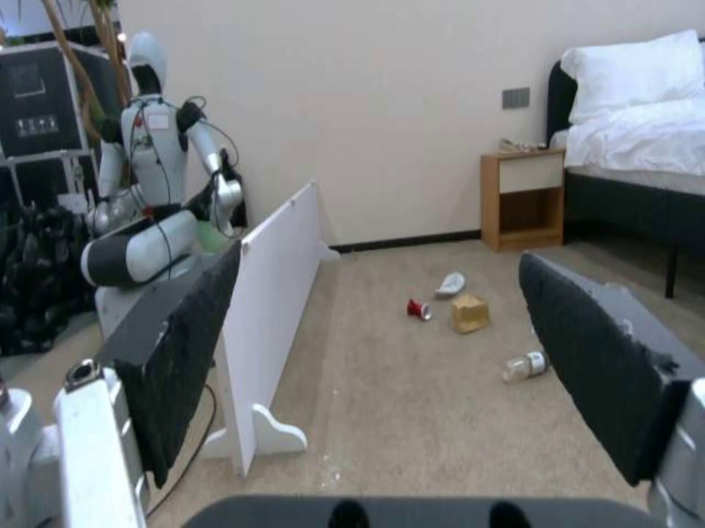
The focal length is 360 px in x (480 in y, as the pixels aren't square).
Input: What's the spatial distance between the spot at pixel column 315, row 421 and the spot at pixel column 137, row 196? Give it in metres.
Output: 1.280
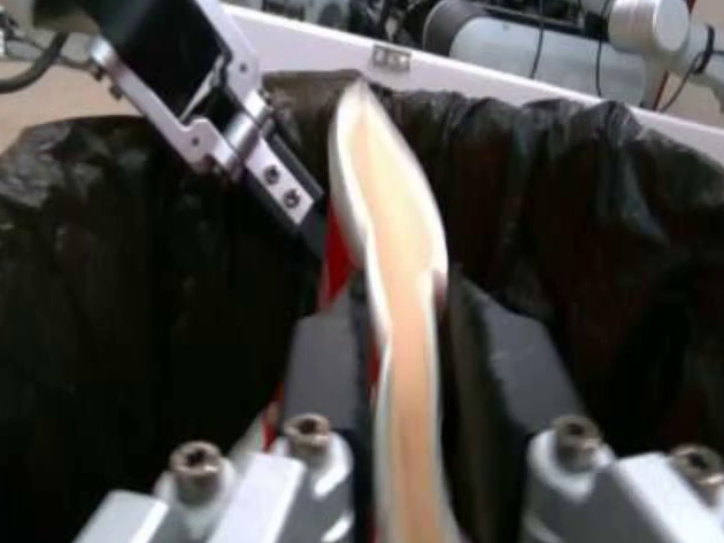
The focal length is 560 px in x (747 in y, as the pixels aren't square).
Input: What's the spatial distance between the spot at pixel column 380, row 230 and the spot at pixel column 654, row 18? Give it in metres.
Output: 1.117
